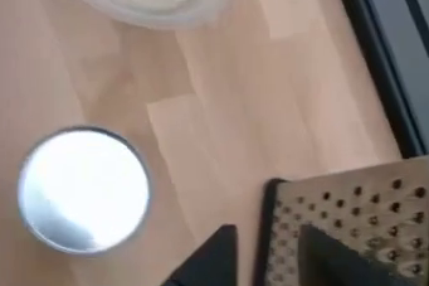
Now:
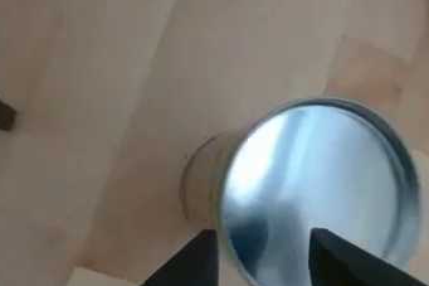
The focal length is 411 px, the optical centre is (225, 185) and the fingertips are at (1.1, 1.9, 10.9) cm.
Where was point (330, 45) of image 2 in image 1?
[62, 73]
